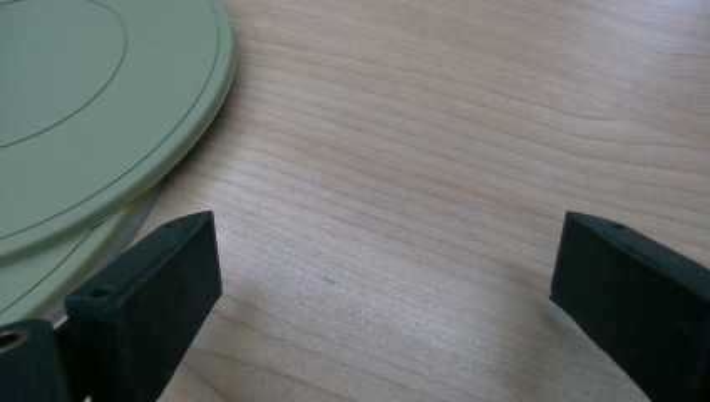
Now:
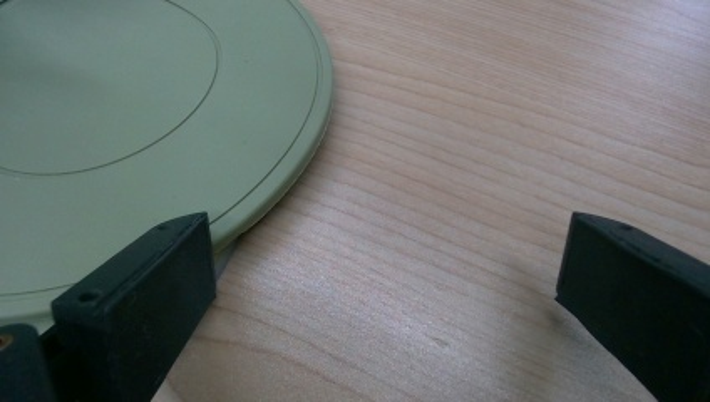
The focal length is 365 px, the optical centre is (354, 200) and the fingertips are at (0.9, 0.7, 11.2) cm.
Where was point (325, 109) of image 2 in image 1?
[220, 82]
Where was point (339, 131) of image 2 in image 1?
[250, 104]
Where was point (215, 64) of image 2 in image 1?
[123, 45]
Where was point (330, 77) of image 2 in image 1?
[230, 54]
